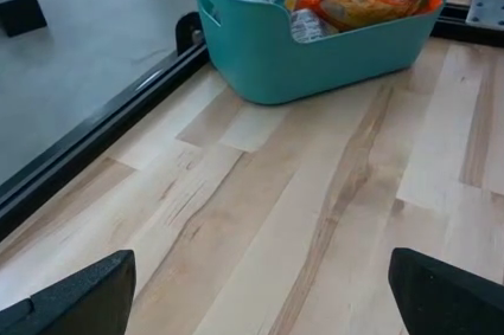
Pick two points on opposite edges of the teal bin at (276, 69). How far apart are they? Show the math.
Actual size ≈ 24.5 cm
Edge pixels: (205, 37), (411, 65)
Apparent size = √((411 − 205)² + (65 − 37)²) = 208 px
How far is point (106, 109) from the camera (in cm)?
41.8
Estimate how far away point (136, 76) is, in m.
2.208
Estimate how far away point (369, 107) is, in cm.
41.8
